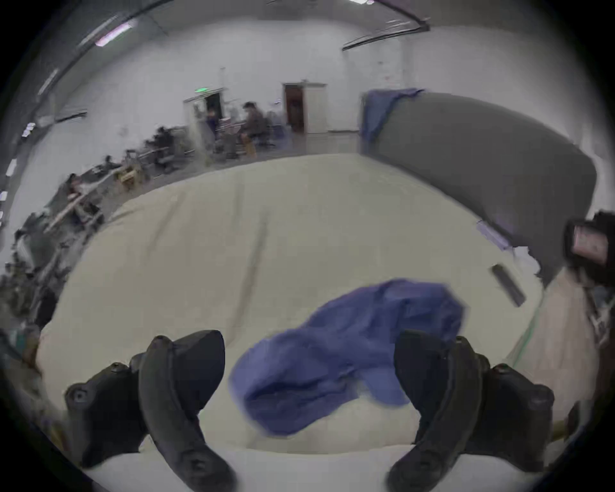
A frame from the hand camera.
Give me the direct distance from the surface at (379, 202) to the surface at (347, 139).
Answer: 6321 mm
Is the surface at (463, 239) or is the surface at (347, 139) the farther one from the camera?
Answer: the surface at (347, 139)
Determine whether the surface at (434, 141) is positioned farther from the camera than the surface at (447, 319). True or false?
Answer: true
